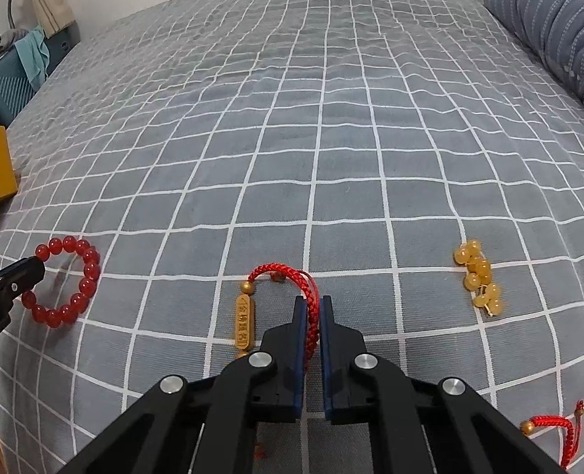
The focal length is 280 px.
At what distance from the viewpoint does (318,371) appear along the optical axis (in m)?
0.123

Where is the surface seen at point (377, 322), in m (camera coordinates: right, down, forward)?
(0.042, 0.043, 0.133)

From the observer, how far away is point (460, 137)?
211 mm

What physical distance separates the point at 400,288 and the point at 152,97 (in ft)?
1.271

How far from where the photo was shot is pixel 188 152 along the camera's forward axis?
0.234m

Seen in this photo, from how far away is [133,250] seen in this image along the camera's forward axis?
0.178 meters

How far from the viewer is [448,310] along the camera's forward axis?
130mm

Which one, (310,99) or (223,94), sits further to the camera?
(223,94)

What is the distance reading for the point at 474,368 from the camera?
110mm

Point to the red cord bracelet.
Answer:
(290, 274)

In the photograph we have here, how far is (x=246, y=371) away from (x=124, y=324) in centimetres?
12.2

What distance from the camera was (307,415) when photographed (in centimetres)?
11.2

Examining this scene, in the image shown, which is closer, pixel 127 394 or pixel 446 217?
pixel 127 394

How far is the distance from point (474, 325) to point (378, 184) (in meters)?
0.112

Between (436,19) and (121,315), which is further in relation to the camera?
(436,19)

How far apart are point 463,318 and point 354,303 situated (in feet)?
0.201

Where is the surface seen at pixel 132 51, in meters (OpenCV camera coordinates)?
(-0.422, -0.469, 0.520)

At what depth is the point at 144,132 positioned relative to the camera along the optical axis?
270 millimetres
